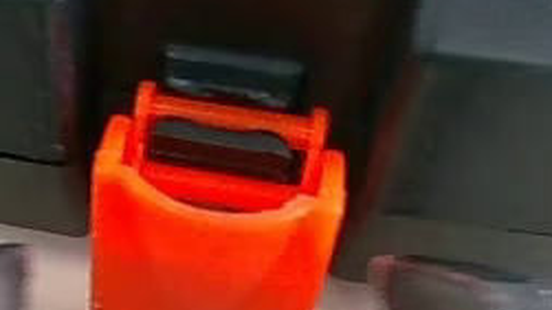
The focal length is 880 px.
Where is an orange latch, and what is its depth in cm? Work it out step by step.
Pixel: (214, 240)
Endpoints: (90, 214), (333, 254)
Size in pixels = sqrt((333 - 90)^2 + (254 - 214)^2) = 246 px
True size ≈ 2.8 cm
Distance = focal length * true size / size in pixels = 880 * 2.8 / 246 = 10.0 cm
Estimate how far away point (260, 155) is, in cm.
10.1
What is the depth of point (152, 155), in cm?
10.5
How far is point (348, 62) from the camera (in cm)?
10.1
